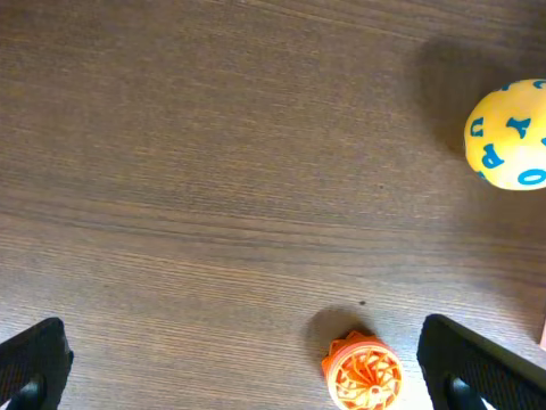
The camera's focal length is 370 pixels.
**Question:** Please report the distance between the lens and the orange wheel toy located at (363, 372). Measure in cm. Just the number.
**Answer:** 24.9

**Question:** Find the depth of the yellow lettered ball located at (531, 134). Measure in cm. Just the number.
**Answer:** 21.1

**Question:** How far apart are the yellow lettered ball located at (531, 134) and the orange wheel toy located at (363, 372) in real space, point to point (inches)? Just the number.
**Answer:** 6.9

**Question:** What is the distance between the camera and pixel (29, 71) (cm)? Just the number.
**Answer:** 23.7

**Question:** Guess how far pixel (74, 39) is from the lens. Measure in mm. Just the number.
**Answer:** 239

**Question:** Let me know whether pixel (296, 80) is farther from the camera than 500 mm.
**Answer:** no

